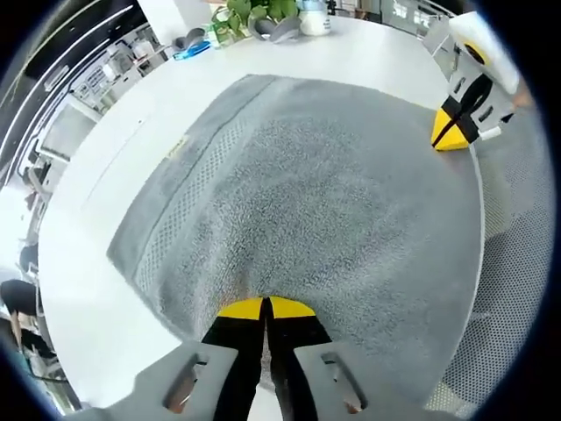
deeper of the point at [375, 301] and the point at [191, 134]: The point at [191, 134].
farther of the point at [348, 158] and the point at [242, 276]: The point at [348, 158].
the point at [321, 149] observed depth: 16.1 cm.
the point at [377, 353] depth from viewpoint: 8.6 cm.
viewer distance to the point at [178, 166]: 19.2 cm.
Euclidean the point at [242, 276]–the point at [191, 134]: 19.3 cm.
